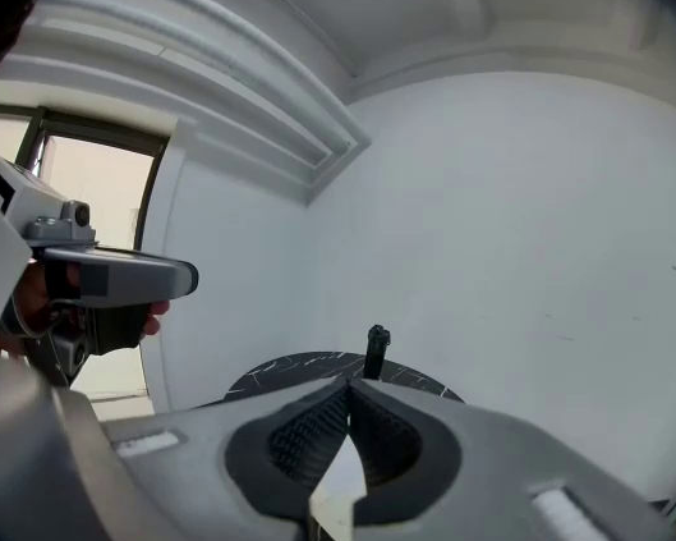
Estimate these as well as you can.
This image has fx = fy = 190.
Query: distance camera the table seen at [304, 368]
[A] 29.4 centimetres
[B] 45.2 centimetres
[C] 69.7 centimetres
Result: [C] 69.7 centimetres
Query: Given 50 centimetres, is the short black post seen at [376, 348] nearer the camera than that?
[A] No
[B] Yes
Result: [A] No
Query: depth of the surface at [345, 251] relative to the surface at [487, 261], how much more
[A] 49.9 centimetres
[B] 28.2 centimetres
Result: [A] 49.9 centimetres
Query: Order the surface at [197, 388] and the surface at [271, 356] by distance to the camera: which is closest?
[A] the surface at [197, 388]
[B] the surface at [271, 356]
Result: [A] the surface at [197, 388]
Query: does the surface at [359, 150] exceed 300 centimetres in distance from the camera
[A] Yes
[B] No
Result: [B] No
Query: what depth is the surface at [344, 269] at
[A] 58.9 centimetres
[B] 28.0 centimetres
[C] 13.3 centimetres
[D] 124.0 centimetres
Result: [D] 124.0 centimetres
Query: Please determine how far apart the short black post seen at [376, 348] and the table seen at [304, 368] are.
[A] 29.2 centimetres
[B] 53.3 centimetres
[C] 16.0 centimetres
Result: [A] 29.2 centimetres
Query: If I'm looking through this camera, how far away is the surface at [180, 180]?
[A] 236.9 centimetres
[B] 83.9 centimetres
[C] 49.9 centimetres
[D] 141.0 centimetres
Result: [B] 83.9 centimetres
